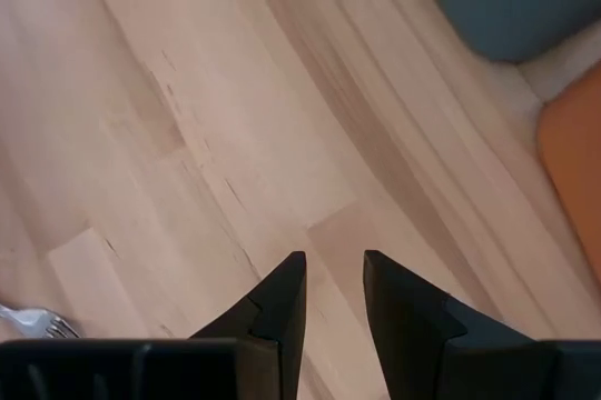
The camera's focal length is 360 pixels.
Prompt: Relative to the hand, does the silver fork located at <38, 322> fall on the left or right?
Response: left

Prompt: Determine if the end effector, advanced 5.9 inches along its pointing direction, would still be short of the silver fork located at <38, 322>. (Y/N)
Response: N

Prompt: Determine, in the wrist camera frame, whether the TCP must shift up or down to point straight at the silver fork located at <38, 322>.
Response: down

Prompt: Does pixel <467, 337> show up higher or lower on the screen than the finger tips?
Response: lower

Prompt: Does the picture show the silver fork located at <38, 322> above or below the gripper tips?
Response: below

